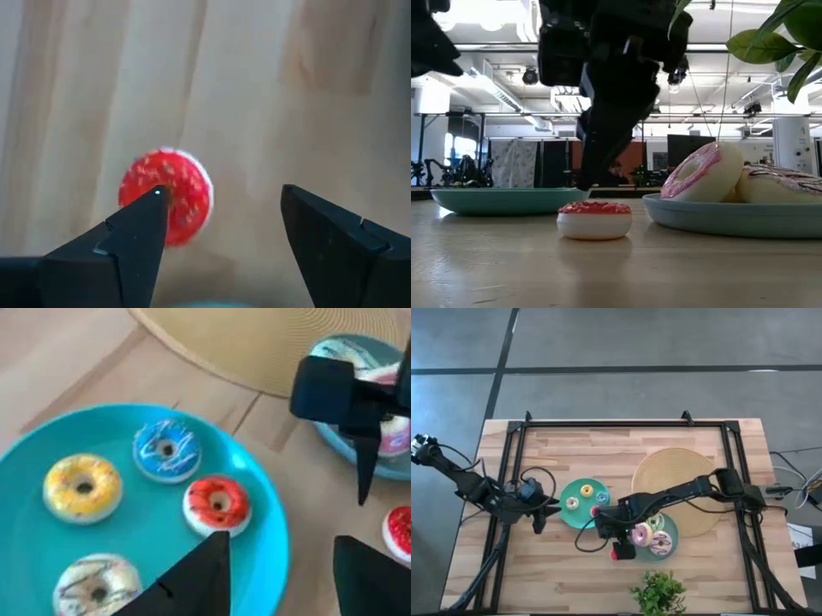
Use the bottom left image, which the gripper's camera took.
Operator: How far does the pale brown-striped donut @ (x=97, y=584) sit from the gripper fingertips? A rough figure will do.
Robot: 0.18 metres
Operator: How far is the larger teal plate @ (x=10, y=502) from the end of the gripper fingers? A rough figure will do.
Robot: 0.22 metres
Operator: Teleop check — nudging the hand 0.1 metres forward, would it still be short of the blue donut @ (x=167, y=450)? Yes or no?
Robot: yes
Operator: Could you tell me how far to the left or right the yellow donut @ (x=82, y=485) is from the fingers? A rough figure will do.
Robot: left: 0.13 metres
